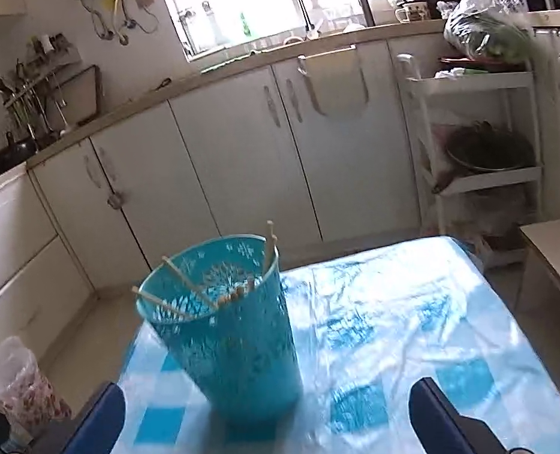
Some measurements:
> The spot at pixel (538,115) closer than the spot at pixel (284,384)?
No
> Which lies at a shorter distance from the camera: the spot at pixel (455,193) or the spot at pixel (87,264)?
The spot at pixel (455,193)
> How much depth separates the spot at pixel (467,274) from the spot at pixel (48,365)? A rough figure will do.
0.79 m
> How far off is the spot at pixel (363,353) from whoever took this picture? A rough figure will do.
0.39 m
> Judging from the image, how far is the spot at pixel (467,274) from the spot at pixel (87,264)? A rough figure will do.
1.63 m
